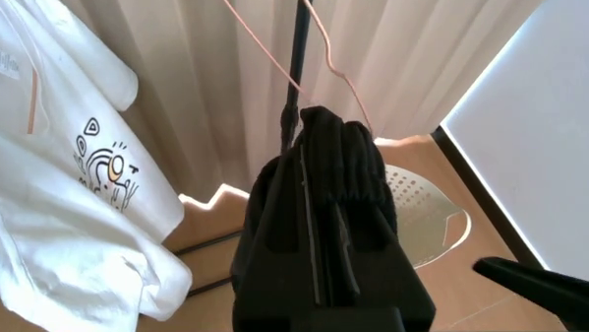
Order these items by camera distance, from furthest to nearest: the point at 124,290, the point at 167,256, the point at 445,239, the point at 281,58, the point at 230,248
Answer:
the point at 230,248 > the point at 445,239 > the point at 281,58 > the point at 167,256 > the point at 124,290

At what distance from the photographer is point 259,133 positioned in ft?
3.72

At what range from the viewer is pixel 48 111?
1.385ft

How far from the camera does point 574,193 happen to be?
3.640 feet

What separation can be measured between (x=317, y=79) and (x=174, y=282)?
2.283 feet

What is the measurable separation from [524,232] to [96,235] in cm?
153.9

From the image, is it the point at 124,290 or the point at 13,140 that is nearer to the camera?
the point at 13,140

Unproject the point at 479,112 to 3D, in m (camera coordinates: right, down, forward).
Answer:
(0.794, -0.229, 1.392)

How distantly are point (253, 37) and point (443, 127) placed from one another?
1196mm

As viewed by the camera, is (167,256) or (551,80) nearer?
(167,256)

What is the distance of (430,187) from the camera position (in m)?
1.16

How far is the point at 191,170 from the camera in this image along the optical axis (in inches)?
41.98

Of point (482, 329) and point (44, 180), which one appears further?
point (482, 329)

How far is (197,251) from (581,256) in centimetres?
140.4

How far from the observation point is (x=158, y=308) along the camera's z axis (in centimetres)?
74.3

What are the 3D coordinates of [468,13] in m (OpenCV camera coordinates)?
(0.523, -0.459, 0.972)

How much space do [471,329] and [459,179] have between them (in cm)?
67.5

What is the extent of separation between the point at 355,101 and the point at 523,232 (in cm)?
91.1

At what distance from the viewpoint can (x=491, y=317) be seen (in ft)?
4.08

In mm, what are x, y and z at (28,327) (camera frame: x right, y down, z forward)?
(-892, 540, 1047)

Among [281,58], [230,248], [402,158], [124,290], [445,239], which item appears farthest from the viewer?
[402,158]

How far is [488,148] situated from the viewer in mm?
1400

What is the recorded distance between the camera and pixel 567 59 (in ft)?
3.35
